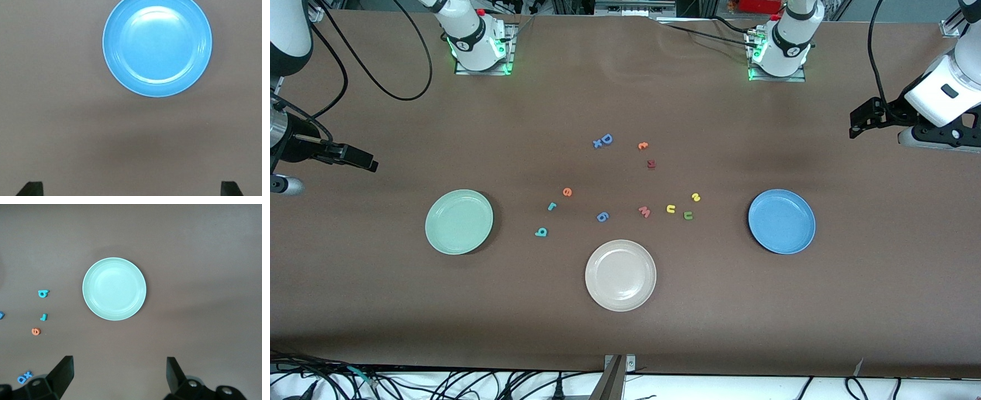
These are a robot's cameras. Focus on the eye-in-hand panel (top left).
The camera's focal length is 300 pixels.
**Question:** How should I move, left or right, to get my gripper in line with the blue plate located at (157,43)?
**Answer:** right

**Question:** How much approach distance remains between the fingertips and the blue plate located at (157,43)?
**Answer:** 40.5 centimetres

